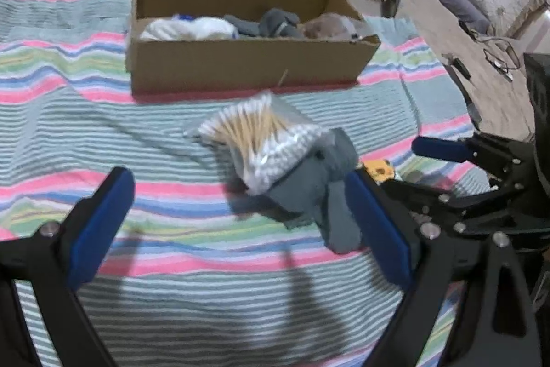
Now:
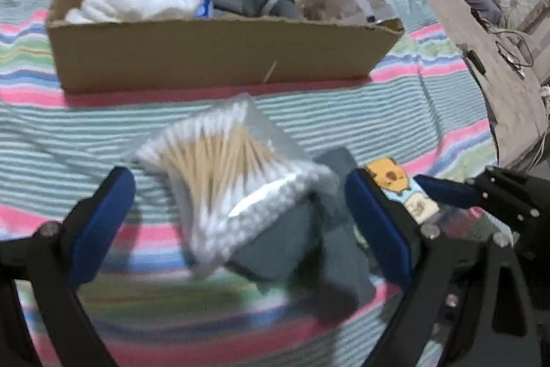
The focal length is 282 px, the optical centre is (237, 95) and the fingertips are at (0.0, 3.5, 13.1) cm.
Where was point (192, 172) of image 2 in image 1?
[240, 137]
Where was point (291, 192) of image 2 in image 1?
[305, 142]
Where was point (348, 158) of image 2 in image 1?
[344, 136]
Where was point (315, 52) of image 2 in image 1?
[314, 62]
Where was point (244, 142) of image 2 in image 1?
[272, 117]
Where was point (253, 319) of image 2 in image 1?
[283, 246]
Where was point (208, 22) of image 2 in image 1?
[240, 41]
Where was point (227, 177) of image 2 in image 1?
[264, 137]
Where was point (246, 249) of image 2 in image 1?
[276, 188]
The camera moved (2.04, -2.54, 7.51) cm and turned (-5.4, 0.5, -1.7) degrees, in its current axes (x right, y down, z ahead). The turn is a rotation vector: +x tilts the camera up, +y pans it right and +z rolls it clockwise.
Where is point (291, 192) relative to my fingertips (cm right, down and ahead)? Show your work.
Same point in image 1: (305, 142)
Lens distortion: small
With the camera's turn undone = (305, 142) rotated by (5.4, -0.5, 1.7) degrees = (301, 117)
Shift in y = 117 - 192 = -75 px
Pixels from centre = 117 - 95 = 22 px
Depth = (focal length * move down - pixels from centre * move ahead) / shift = (282 * (-2.54) - 22 * 7.51) / (-75) = (-716.28 - 165.22) / (-75) = -881.5 / (-75) = 11.8 cm
Right of the camera ~ 2.4 cm
Down from the camera ~ 4.2 cm
Offset = (right, down, depth) - fingertips = (2.4, 4.2, 11.8) - (0.0, 3.5, 13.1) = (2.4, 0.7, -1.3) cm
Between the fingers? maybe
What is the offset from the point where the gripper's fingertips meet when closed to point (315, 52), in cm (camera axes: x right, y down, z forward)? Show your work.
Same point in image 1: (314, 62)
Lens distortion: small
With the camera's turn undone = (314, 62) rotated by (5.4, -0.5, 1.7) degrees = (314, 37)
Shift in y = 37 - 52 = -15 px
Pixels from centre = 37 - 95 = -58 px
Depth = (focal length * move down - pixels from centre * move ahead) / shift = (282 * (-2.54) - (-58) * 7.51) / (-15) = (-716.28 - (-435.58)) / (-15) = -280.7 / (-15) = 18.7 cm
Right of the camera ~ 5.4 cm
Down from the camera ~ -2.9 cm
Offset = (right, down, depth) - fingertips = (5.4, -2.9, 18.7) - (0.0, 3.5, 13.1) = (5.4, -6.4, 5.6) cm
Between the fingers? no
